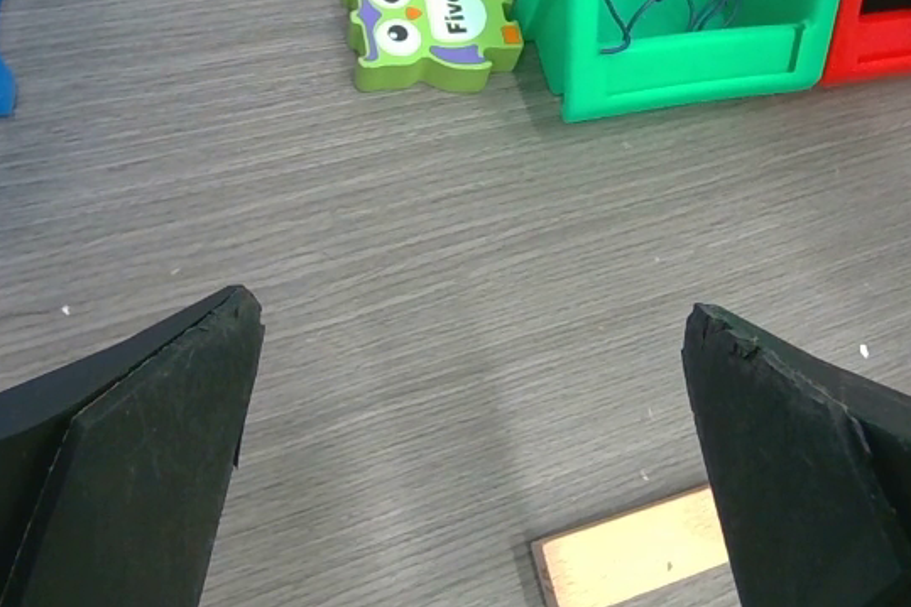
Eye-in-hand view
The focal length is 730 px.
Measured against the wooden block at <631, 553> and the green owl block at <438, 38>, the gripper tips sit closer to the wooden block.
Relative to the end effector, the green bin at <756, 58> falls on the right.
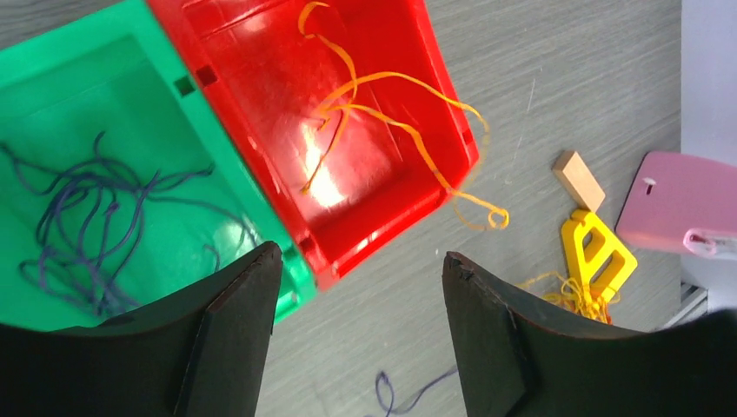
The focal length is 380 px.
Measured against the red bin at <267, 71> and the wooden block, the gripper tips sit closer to the red bin.
